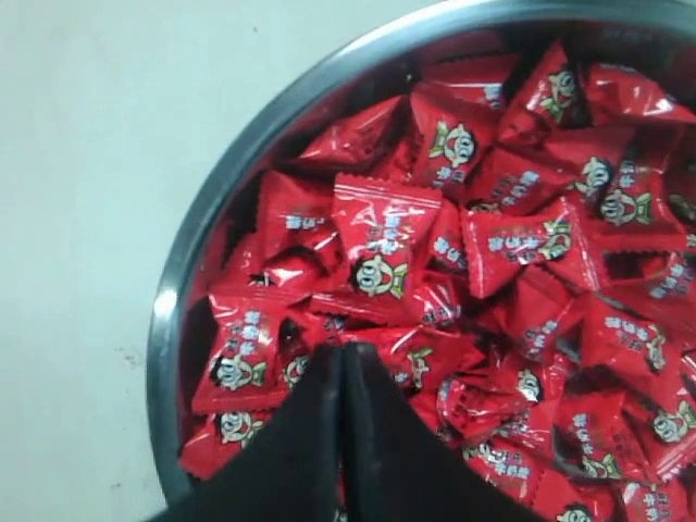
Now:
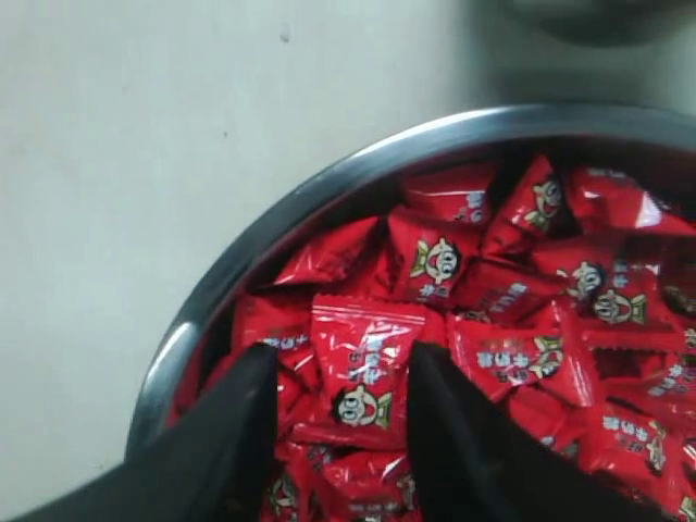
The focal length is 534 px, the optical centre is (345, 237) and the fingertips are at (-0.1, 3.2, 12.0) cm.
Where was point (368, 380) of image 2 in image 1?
[386, 250]
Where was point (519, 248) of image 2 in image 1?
[532, 138]
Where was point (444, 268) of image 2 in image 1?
[461, 152]
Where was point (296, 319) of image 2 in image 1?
[318, 201]
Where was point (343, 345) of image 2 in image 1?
[362, 221]
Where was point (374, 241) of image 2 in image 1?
[395, 126]
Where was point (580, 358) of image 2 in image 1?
[586, 245]
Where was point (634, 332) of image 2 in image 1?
[638, 233]
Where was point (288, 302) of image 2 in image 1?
[312, 187]
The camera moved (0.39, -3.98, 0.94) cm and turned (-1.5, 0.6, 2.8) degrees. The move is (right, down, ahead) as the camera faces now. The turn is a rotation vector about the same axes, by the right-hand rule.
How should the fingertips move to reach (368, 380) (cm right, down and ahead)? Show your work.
In image 1: (386, 250)
Lens distortion: small
Corrected for the turn = (386, 250) rotated by (1.5, -0.6, -2.8) degrees = (381, 234)
Shift in y = 234 - 380 = -146 px
Pixels from centre = 234 - 237 = -3 px
Depth = (focal length · move down - pixels from centre · move ahead) / shift = (534 · (-3.98) - (-3) · 0.94) / (-146) = (-2125.32 - (-2.82)) / (-146) = -2122.5 / (-146) = 14.5 cm
Right of the camera = (x - centre x) · depth / focal length = (368 - 345) · 14.5 / 534 = 0.6 cm
Down from the camera = (y - centre y) · depth / focal length = (380 - 237) · 14.5 / 534 = 3.9 cm
Offset = (right, down, depth) - fingertips = (0.6, 3.9, 14.5) - (-0.1, 3.2, 12.0) = (0.7, 0.7, 2.5) cm
Between the fingers? no
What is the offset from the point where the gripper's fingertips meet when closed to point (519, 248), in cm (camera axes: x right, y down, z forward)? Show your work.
In image 1: (532, 138)
Lens distortion: small
Corrected for the turn = (532, 138) rotated by (1.5, -0.6, -2.8) degrees = (521, 115)
Shift in y = 115 - 248 = -133 px
Pixels from centre = 115 - 237 = -122 px
Depth = (focal length · move down - pixels from centre · move ahead) / shift = (534 · (-3.98) - (-122) · 0.94) / (-133) = (-2125.32 - (-114.68)) / (-133) = -2010.64 / (-133) = 15.1 cm
Right of the camera = (x - centre x) · depth / focal length = (519 - 345) · 15.1 / 534 = 4.9 cm
Down from the camera = (y - centre y) · depth / focal length = (248 - 237) · 15.1 / 534 = 0.3 cm
Offset = (right, down, depth) - fingertips = (4.9, 0.3, 15.1) - (-0.1, 3.2, 12.0) = (5.0, -2.9, 3.1) cm
Between the fingers? no
